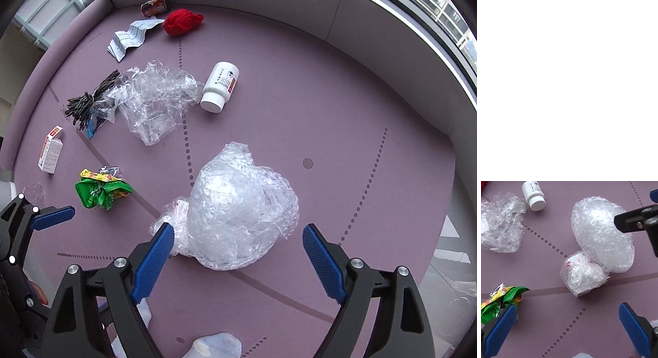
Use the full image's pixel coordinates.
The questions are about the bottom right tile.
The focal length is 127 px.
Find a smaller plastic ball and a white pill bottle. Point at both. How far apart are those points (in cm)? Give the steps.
Smaller plastic ball: at (583, 274), depth ≈ 19.3 cm
White pill bottle: at (534, 195), depth ≈ 23.3 cm
Offset across the image ≈ 19.2 cm
Depth offset = 23.3 − 19.3 = 4.0 cm
Total distance = √(offset across the image² + depth offset²) = √(19.2² + 4.0²) = 19.6 cm
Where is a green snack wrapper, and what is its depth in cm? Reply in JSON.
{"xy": [500, 302], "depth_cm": 18.8}
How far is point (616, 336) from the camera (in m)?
0.222
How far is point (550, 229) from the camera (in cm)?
25.8
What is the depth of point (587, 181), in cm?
27.8
